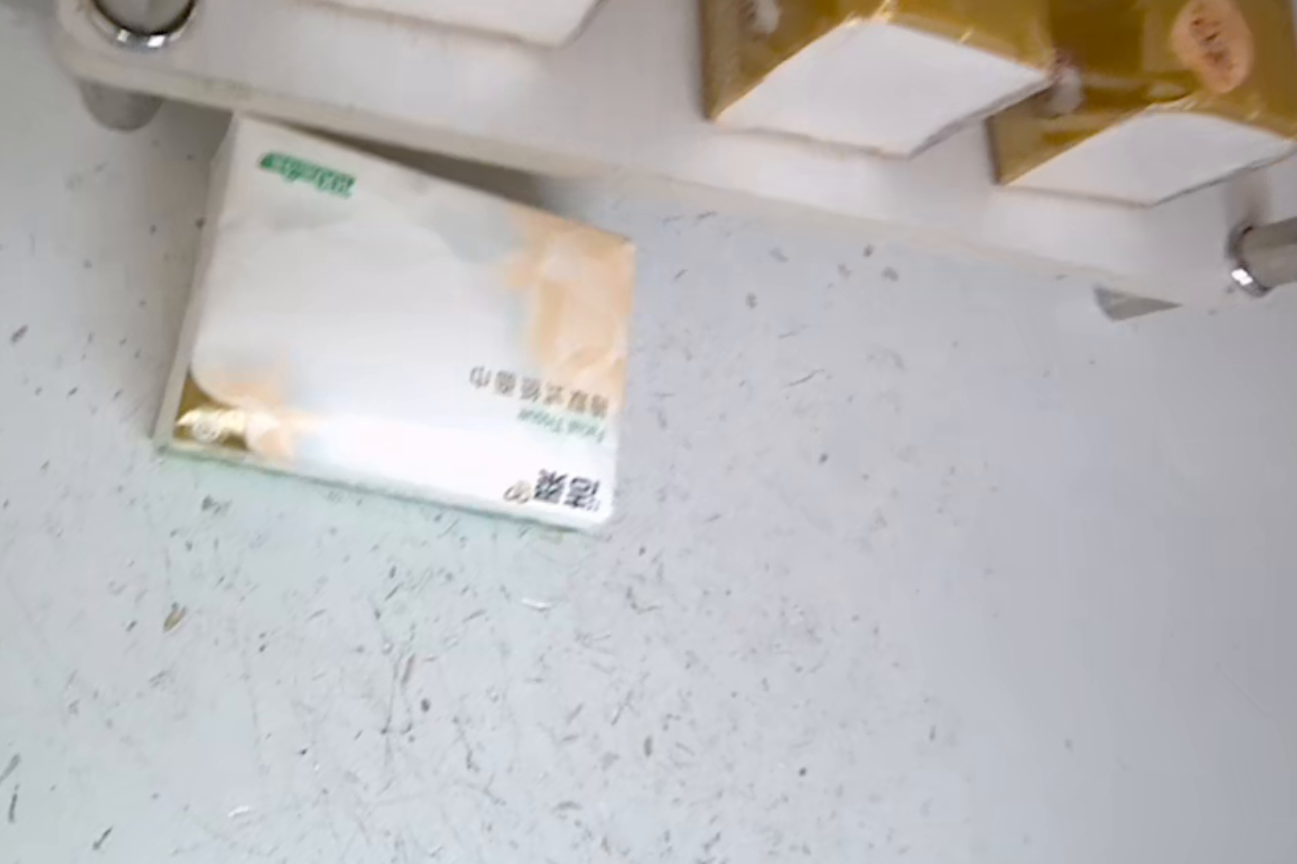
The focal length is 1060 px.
**Question:** Give your best guess for how wide the white tissue pack at (x=403, y=347) is. Give it in centimeters. Answer in JSON.
**Answer:** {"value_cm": 8.7}

**Question:** How long do you think the white tissue pack at (x=403, y=347) is? Give it in centimeters. Answer in JSON.
**Answer:** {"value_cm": 13.0}

